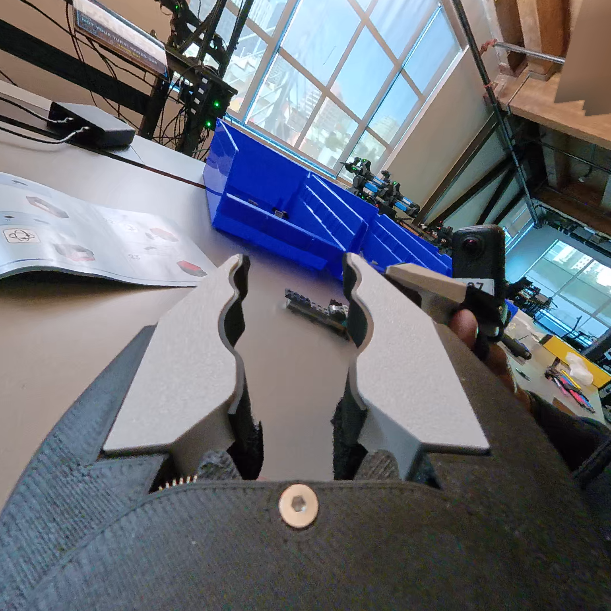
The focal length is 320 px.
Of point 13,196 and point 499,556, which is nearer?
point 499,556

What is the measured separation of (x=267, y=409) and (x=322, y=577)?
182 millimetres

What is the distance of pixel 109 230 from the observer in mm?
281

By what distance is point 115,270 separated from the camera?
23.7 centimetres

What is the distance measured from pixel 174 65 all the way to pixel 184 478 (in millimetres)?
1725

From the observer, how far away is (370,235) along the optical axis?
30.58 inches

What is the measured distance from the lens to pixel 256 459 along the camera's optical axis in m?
0.186

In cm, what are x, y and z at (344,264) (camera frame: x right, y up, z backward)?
(1.6, 1.7, -13.6)

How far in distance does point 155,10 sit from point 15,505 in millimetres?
2827

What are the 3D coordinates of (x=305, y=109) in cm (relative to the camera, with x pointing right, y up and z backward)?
(-0.5, 203.3, -321.4)

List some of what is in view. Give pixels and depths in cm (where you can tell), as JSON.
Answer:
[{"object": "small dark lego assembly", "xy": [315, 307], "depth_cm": 35.9}, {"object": "grey table", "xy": [40, 363], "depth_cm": 16.2}, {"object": "blue parts bin", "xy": [288, 214]}, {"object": "open instruction booklet", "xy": [52, 230], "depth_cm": 22.1}]

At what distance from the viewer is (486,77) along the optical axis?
401.8cm

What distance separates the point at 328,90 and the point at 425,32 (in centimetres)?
134.3

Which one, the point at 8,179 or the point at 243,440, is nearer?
the point at 243,440

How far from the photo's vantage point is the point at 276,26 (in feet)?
8.321

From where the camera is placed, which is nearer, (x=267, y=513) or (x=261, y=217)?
(x=267, y=513)

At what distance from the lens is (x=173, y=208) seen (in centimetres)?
40.1

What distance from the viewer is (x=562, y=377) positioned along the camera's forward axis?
42.93 inches
